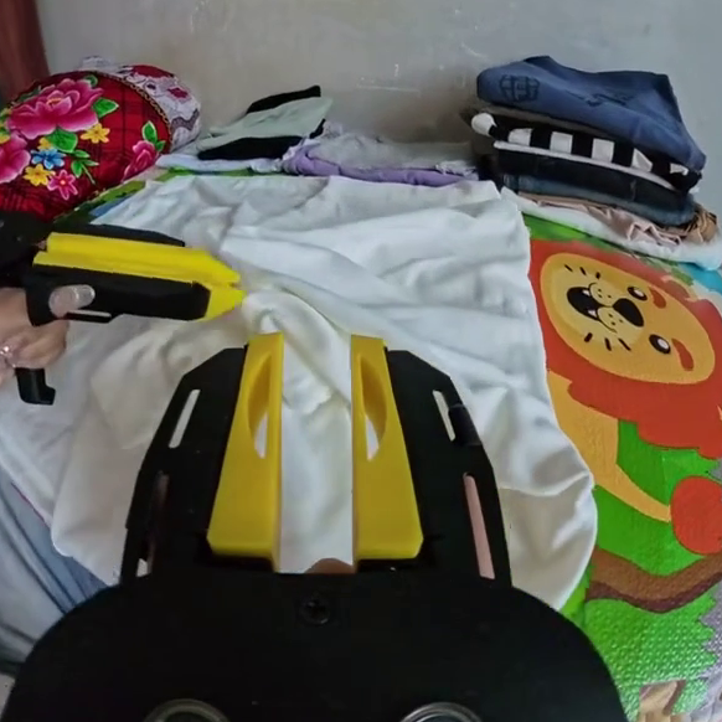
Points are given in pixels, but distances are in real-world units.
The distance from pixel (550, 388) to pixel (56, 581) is 26 inches.
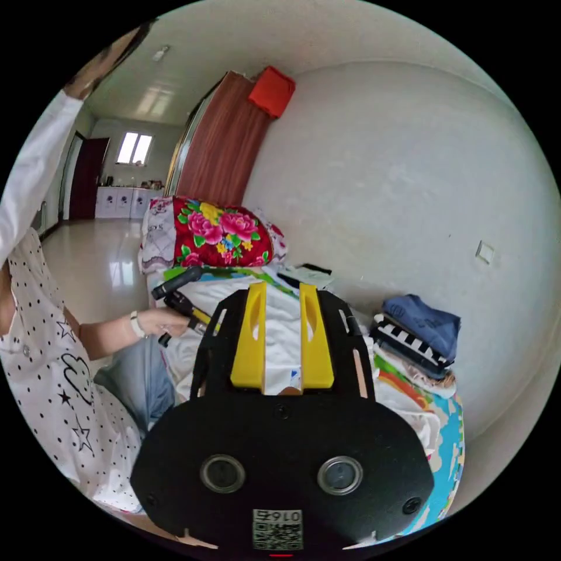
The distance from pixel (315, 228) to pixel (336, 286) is 18 inches.
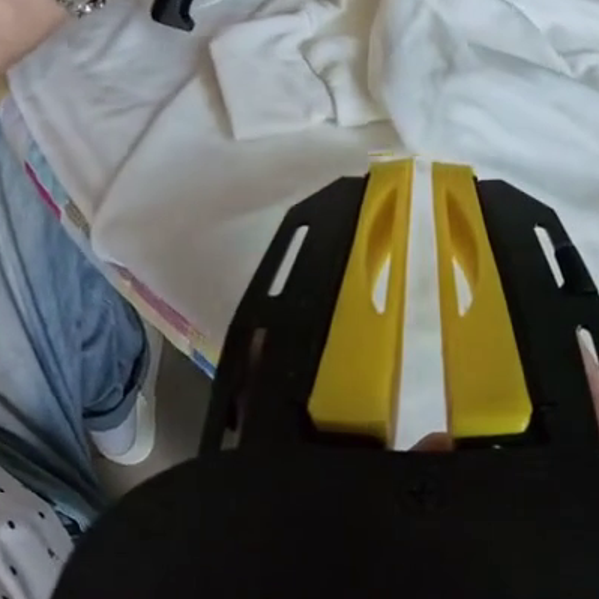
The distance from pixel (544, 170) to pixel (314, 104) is 6 inches.
